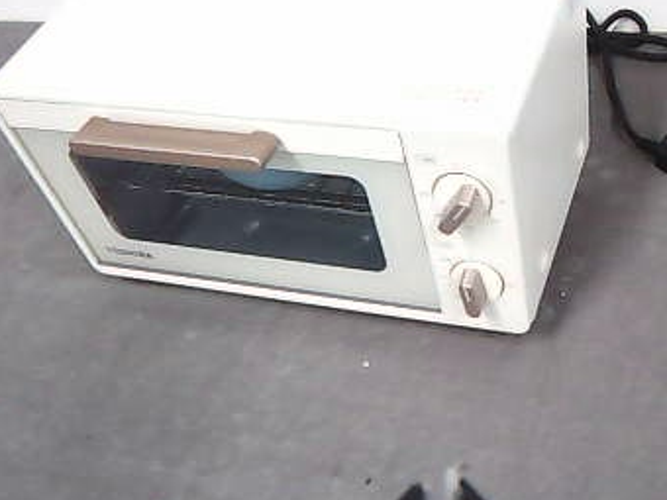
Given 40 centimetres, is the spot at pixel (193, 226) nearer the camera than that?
no
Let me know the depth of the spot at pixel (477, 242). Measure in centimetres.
54.7 centimetres
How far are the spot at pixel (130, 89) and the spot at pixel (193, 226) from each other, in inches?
4.6 inches
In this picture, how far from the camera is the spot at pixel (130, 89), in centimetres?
58.1 centimetres
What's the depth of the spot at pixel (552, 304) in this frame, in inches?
25.4 inches
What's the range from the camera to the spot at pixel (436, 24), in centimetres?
56.2 centimetres
